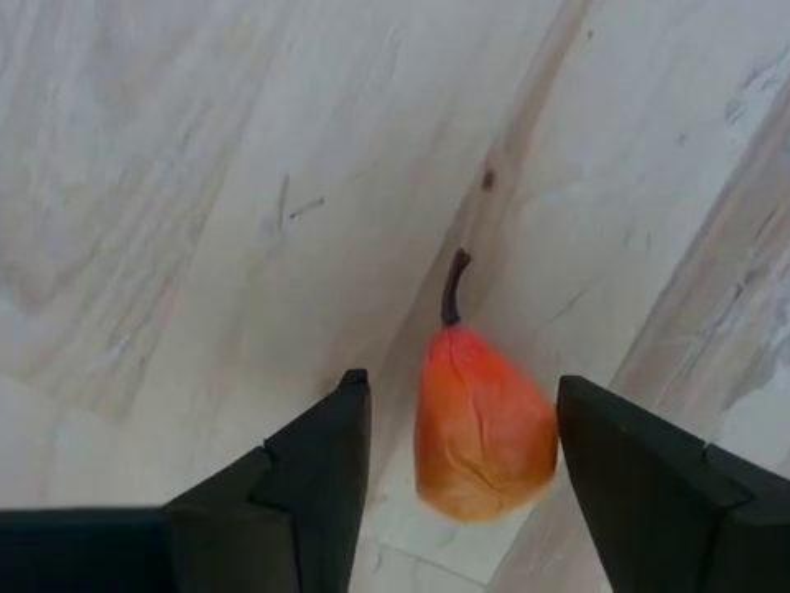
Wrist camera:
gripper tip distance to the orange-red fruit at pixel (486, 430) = 1.0 cm
